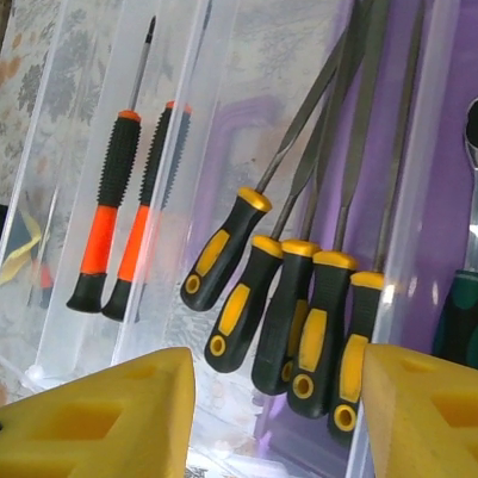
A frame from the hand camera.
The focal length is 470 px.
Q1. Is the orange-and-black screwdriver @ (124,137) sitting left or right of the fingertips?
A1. left

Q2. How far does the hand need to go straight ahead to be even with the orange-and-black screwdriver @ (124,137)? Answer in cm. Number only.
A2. 14.0

